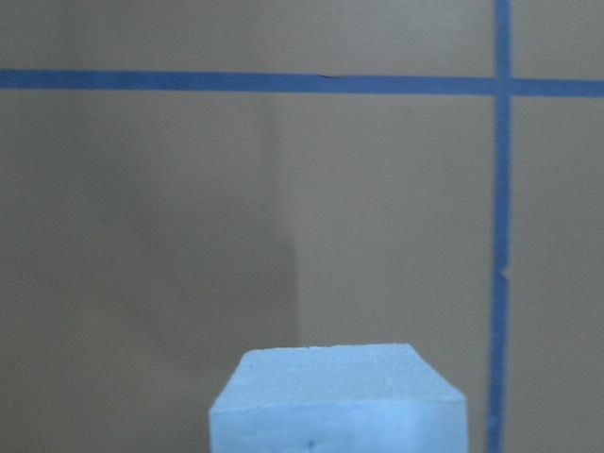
**Question:** closer one? the surface at column 347, row 426 / the surface at column 199, row 202
**Answer:** the surface at column 347, row 426

**Question:** What distance separates the surface at column 49, row 394 from the camera? Roughly is fine.
**Answer:** 23 cm

**Question:** Check: the surface at column 480, row 394 nearer than 30 cm to camera? (Y/N)
**Answer:** Y

**Question:** What is the distance between the camera and the surface at column 281, row 165? Roughly is fine.
**Answer:** 24 cm

